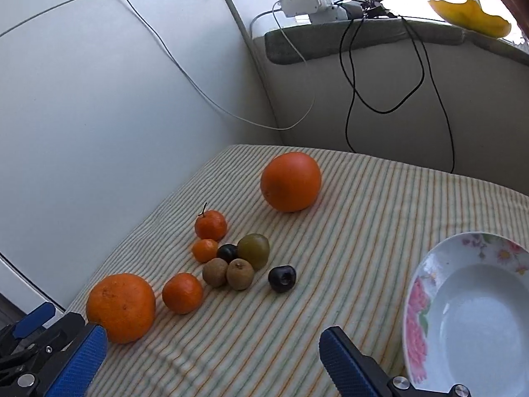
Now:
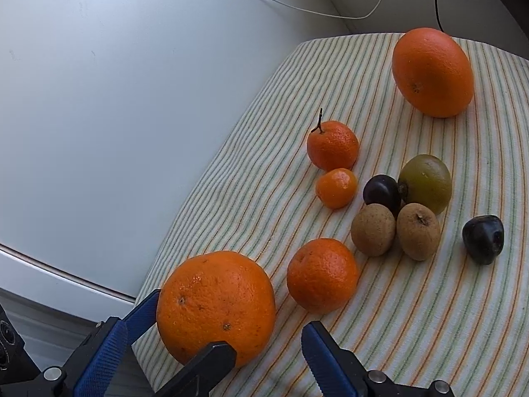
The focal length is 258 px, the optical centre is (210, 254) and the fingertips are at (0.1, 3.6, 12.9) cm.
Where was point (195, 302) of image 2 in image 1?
[110, 293]
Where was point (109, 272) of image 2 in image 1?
[49, 281]
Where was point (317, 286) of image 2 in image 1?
[174, 293]
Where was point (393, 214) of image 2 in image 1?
[227, 263]
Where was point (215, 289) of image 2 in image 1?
[122, 288]
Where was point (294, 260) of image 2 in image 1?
[167, 283]
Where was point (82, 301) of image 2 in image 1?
[18, 292]
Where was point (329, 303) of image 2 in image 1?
[181, 303]
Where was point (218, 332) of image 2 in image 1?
[120, 310]
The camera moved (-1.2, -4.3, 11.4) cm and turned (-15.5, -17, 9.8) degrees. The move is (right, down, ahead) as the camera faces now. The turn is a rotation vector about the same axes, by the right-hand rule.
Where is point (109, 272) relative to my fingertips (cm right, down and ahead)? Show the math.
In image 1: (49, 281)
Lens distortion: too large to triangulate
Depth ≈ 27.1 cm
Right of the camera ≈ -11.2 cm
Down from the camera ≈ 2.1 cm
From the fingertips = (right, down, depth) - fingertips = (-11.2, 2.1, 27.1) - (0.1, 3.6, 12.9) = (-11.3, -1.5, 14.2) cm
If I closed now, would that point be between the fingertips? no
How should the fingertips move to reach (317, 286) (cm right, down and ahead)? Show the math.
In image 1: (174, 293)
Lens distortion: too large to triangulate
Depth ≈ 11.1 cm
Right of the camera ≈ 4.9 cm
Down from the camera ≈ 1.5 cm
From the fingertips = (right, down, depth) - fingertips = (4.9, 1.5, 11.1) - (0.1, 3.6, 12.9) = (4.8, -2.1, -1.8) cm
If I closed now, would that point be between the fingertips? no
